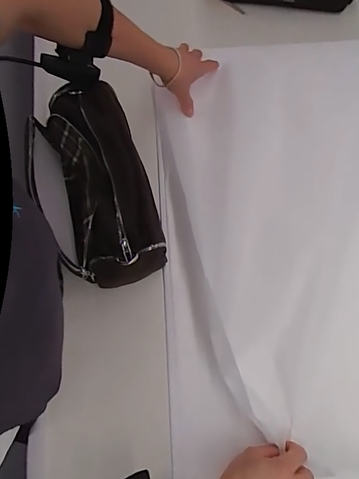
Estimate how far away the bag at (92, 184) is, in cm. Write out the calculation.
Endpoints: (58, 89), (128, 284)
Physical span ≈ 29.6 cm
Span in pixels = √((128 − 58)² + (284 − 89)²) = 207 px
Focal length ≈ 380 px
Distance from the camera = focal length × physical span ÷ span in pixels = 380 × 29.6 ÷ 207 = 54.3 cm
